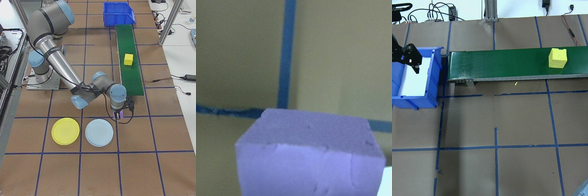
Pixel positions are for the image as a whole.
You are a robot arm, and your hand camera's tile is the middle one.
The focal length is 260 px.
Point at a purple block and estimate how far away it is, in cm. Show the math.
Location: (310, 173)
Edge pixels: (237, 171), (382, 171)
Apparent size = 382 - 237 = 145 px
True size ~ 6.2 cm
Distance = focal length * true size / apparent size = 260 * 6.2 / 145 = 11.1 cm
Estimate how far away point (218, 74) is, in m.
0.24
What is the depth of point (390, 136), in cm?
23.0
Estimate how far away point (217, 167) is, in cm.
24.3
